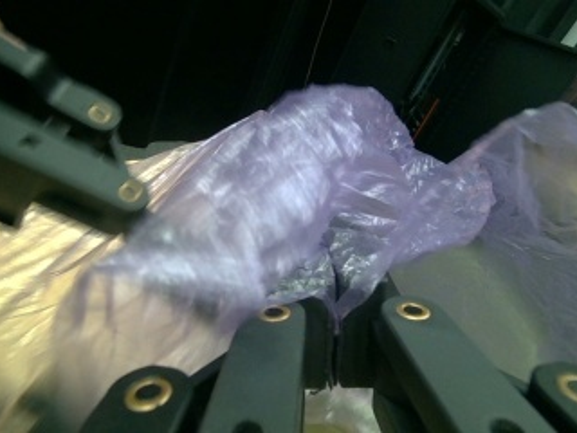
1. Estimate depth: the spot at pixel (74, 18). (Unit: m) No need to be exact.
1.13m
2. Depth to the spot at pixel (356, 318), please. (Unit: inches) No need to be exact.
3in
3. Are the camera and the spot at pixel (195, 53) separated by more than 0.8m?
yes
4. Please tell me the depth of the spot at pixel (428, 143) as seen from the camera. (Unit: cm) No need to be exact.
195cm
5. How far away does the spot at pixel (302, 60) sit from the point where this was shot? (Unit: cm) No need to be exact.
151cm
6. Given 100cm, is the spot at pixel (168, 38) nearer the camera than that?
no
